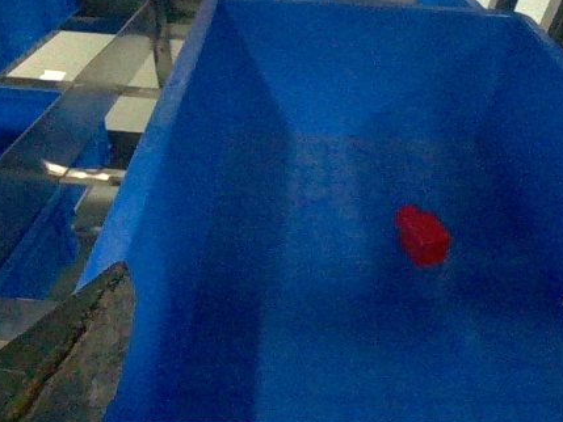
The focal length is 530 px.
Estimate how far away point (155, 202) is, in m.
0.311
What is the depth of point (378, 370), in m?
0.409
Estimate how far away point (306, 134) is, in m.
0.665
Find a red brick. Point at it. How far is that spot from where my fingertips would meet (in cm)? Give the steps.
Where the fingertips would meet: pixel (351, 283), depth ≈ 10.1 cm
Red brick: pixel (421, 236), depth ≈ 48.5 cm
Forward = object depth − fingertip depth = 48.5 − 10.1 = 38.4 cm
Right of the fingertips ≈ 9.8 cm
Down from the fingertips ≈ 4.4 cm
Distance = √(forward² + right² + down²) = √(38.4² + 9.8² + 4.4²) = 39.9 cm
